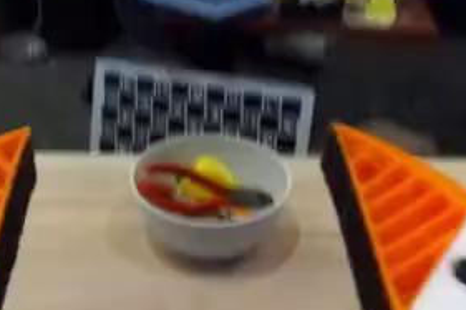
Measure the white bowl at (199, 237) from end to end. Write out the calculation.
Physical size ≈ 14.4 cm
Edges: (135, 198), (287, 198)
Size in pixels = 287 - 135 = 152 px
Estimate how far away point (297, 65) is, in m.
3.126
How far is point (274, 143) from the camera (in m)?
1.586
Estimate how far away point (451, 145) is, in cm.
242.8
